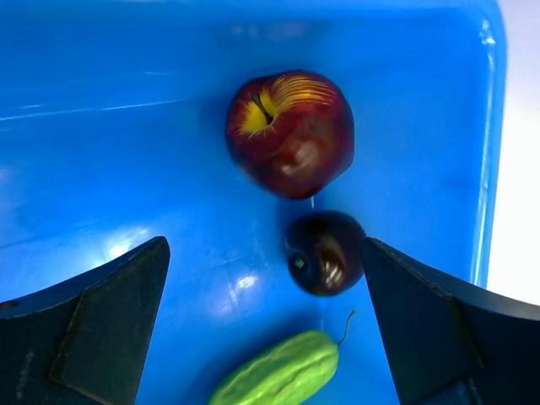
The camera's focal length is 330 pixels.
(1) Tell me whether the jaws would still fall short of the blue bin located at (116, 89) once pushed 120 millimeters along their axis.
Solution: No.
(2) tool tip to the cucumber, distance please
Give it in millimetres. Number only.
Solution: 148
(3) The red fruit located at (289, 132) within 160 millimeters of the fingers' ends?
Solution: Yes.
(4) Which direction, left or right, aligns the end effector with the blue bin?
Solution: left
